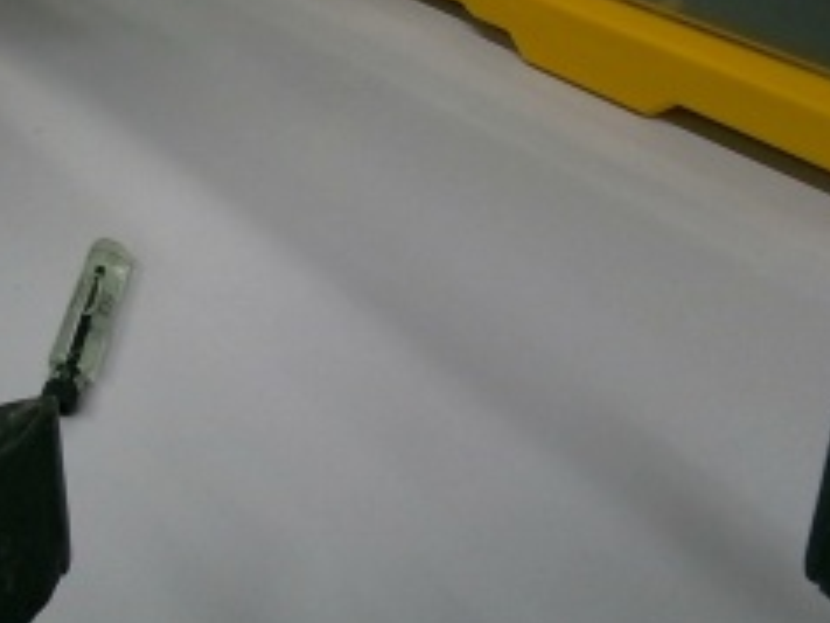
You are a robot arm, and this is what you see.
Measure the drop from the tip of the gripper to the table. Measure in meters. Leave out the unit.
0.05
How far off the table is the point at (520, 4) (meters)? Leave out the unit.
0.02
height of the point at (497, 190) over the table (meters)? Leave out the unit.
0.00
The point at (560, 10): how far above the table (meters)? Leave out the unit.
0.02
